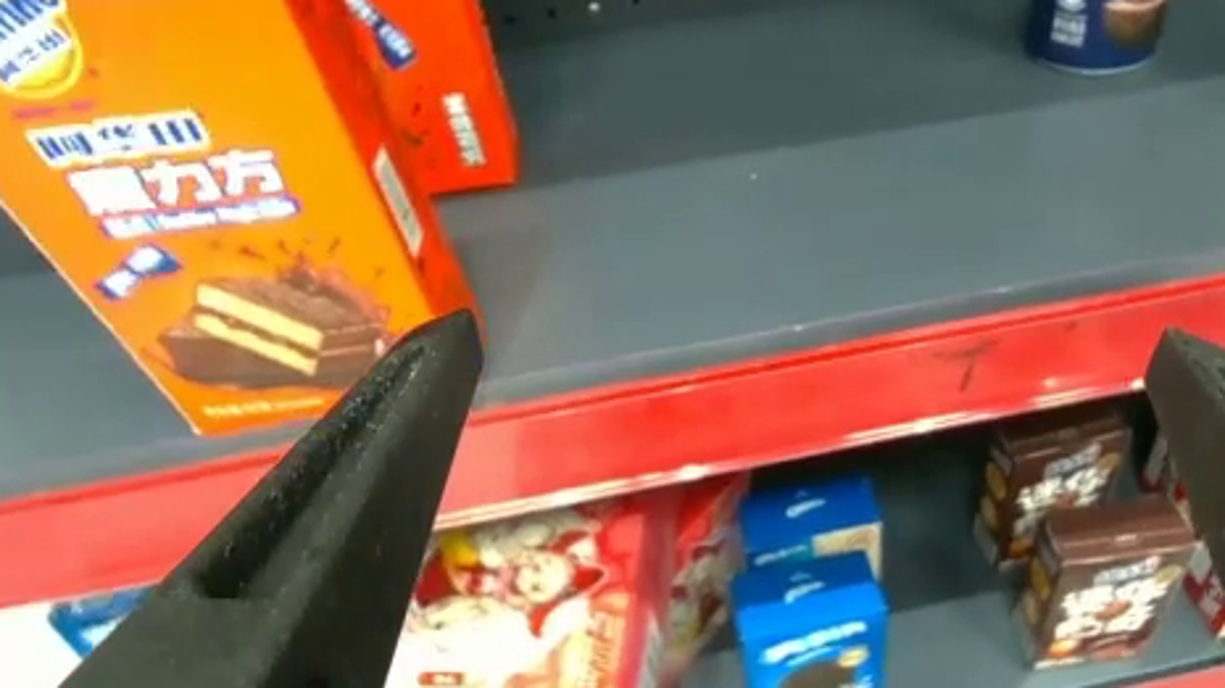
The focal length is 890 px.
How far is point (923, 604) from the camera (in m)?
0.698
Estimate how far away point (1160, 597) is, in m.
0.609
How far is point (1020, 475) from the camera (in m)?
0.633
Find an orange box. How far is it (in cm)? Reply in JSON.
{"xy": [167, 177], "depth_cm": 23.4}
